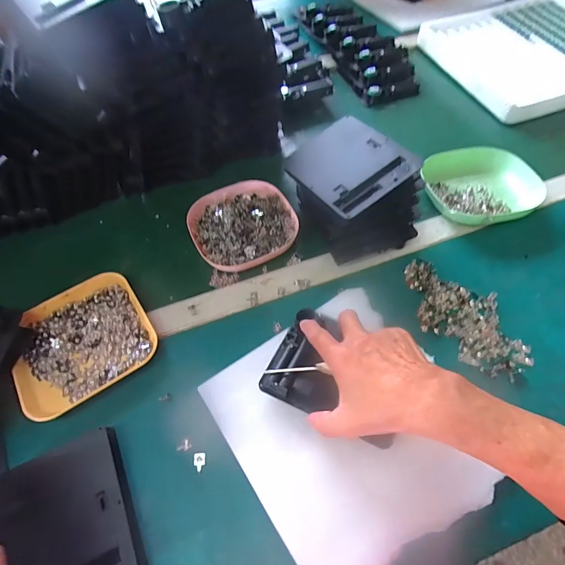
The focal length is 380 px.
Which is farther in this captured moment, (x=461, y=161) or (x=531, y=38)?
(x=531, y=38)

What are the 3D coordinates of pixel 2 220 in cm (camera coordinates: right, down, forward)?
(-38.8, -8.6, 52.9)

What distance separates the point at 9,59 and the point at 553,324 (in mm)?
692

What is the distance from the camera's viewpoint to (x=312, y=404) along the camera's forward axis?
0.370 meters

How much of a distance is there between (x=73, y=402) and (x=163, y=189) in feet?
1.083

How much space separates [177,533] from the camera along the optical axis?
0.340 m

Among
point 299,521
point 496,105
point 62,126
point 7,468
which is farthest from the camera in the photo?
point 496,105

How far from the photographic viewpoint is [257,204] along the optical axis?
1.709 ft

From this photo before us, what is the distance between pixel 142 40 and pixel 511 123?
56.2cm

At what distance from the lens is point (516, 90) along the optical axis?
0.644 metres

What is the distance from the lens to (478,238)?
0.500 meters

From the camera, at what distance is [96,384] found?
0.410 m

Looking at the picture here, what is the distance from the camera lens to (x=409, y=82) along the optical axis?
2.211 feet

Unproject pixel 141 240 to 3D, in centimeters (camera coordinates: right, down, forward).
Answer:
(-19.1, -5.7, 52.0)

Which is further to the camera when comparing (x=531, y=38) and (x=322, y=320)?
(x=531, y=38)

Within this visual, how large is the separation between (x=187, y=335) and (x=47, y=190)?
0.285m

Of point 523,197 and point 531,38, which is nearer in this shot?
point 523,197

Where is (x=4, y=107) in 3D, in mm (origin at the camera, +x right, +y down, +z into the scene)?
(-299, -188, 411)

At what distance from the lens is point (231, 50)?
1.539 ft

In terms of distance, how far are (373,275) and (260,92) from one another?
0.301m

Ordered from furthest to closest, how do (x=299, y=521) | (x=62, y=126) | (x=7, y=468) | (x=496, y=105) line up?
1. (x=496, y=105)
2. (x=62, y=126)
3. (x=7, y=468)
4. (x=299, y=521)

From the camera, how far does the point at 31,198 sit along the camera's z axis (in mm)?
516

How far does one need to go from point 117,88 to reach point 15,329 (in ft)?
0.999
